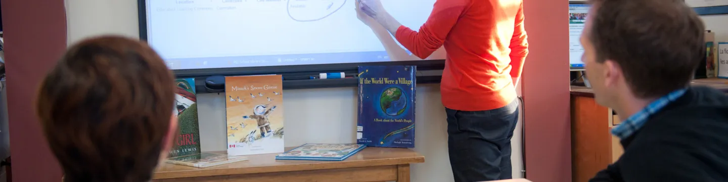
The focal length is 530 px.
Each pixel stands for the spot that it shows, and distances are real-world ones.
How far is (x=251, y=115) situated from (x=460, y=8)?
3.24 feet

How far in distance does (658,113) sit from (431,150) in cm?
159

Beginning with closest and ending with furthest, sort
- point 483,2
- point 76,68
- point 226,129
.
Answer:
1. point 76,68
2. point 483,2
3. point 226,129

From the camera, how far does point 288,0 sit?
7.64 ft

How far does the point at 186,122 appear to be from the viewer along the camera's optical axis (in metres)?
2.27

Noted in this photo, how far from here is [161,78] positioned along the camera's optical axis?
0.75 m

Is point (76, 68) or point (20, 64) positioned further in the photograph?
point (20, 64)

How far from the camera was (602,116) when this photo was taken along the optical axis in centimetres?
236

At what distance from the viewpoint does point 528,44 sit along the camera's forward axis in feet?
7.56

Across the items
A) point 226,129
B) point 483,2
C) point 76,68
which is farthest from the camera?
point 226,129

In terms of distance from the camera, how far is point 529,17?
243 cm

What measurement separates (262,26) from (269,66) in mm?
177

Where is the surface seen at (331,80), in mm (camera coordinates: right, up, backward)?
(-143, 48, -2359)

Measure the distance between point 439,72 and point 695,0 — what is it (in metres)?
1.78

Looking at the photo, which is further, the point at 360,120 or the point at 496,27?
the point at 360,120

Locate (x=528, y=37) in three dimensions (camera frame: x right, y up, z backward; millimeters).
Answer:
(754, 244, -2436)

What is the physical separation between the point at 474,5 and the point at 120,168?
146cm

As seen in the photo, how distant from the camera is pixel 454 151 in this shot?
83.8 inches

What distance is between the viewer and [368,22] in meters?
2.37

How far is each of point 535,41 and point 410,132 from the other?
72 centimetres

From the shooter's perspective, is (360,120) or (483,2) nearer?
(483,2)

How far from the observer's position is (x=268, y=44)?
2.33 metres

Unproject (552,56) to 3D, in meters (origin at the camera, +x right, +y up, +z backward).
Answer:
(0.87, 0.16, -2.46)
